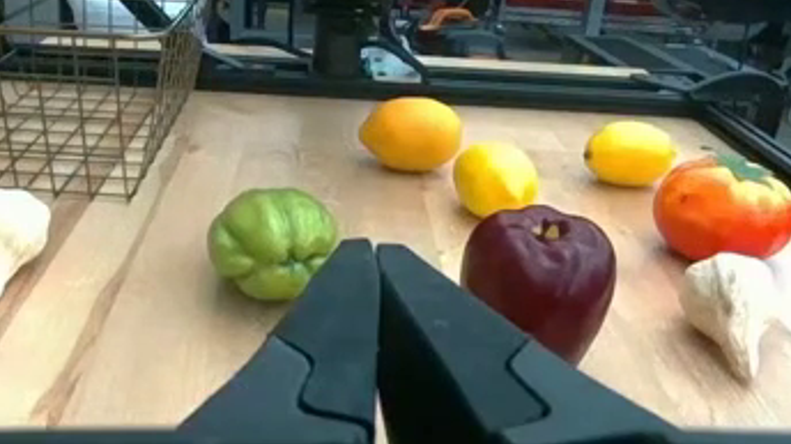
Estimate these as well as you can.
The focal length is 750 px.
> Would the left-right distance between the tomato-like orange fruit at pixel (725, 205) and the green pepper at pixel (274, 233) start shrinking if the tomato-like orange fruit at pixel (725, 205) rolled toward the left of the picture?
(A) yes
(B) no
(A)
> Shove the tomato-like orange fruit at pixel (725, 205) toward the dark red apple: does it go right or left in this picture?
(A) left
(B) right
(A)
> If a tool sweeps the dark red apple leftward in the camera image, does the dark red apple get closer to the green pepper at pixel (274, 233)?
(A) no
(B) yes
(B)
